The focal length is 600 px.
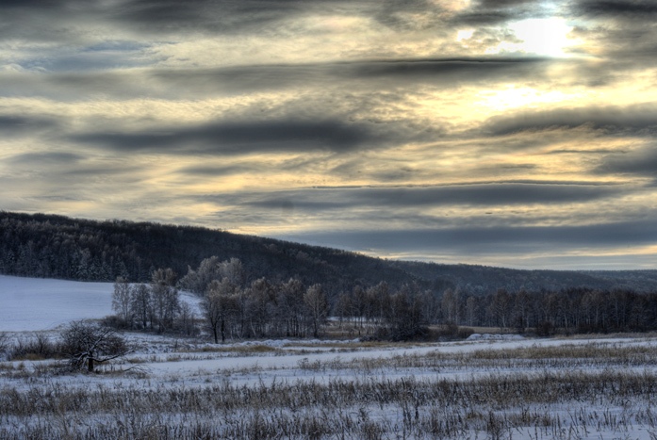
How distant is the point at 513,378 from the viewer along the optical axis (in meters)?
25.3

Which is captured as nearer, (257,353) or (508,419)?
(508,419)

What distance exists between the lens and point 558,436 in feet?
43.7

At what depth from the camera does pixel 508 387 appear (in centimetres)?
2162

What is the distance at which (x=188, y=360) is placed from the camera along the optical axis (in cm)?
4875

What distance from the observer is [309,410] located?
1798cm

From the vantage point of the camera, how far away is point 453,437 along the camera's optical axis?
44.3 ft

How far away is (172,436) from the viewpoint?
46.1 ft

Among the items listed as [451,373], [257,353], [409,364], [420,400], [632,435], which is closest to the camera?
[632,435]

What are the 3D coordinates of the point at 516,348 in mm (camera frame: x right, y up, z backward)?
(16992, -11612, -54344)

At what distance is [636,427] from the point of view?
1438 centimetres

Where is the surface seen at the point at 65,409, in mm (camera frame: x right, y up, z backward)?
(-7993, -5759, -18234)

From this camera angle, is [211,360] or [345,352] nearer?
[211,360]

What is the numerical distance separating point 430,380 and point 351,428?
12616 millimetres

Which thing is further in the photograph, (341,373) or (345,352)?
(345,352)

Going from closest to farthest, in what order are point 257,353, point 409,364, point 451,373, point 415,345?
point 451,373 → point 409,364 → point 257,353 → point 415,345

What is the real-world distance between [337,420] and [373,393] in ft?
19.3

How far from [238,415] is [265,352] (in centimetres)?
4178

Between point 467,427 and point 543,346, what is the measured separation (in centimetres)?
4474

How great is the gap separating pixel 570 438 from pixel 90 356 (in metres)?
30.7

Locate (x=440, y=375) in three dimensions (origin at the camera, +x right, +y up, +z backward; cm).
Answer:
(549, -761, -2936)

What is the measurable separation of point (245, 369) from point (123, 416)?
18.3 metres

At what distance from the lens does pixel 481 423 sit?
15.0m
